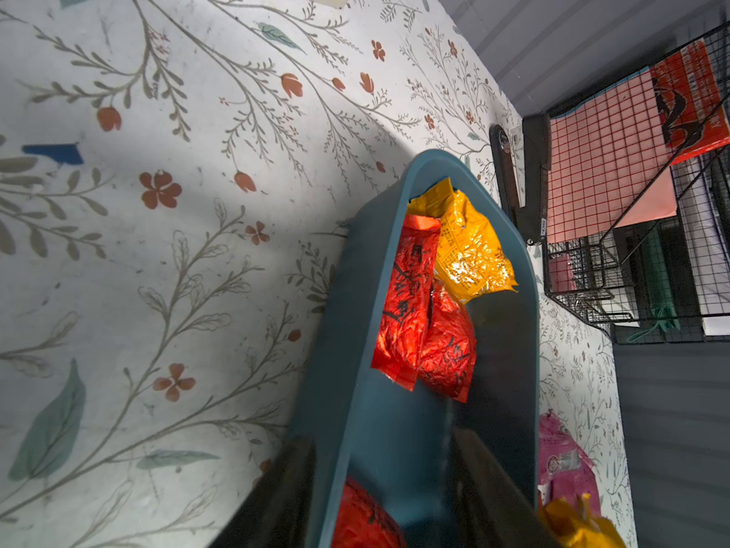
From the viewpoint of this photo, the pink bag seen at (562, 455) is 26 cm away.
Behind the point at (494, 466), at a greater camera distance, sits the point at (596, 182), by 33 cm.
Straight-line distance, the pink bag seen at (562, 455) to the point at (189, 261): 32 cm.
The point at (189, 261) lies at roughly 14 cm from the camera.
The point at (278, 42) lies at roughly 19 cm from the camera.
The extra depth of the point at (594, 105) over the point at (238, 161) is 28 cm.
The point at (283, 303) appears at a camera distance of 17 cm.
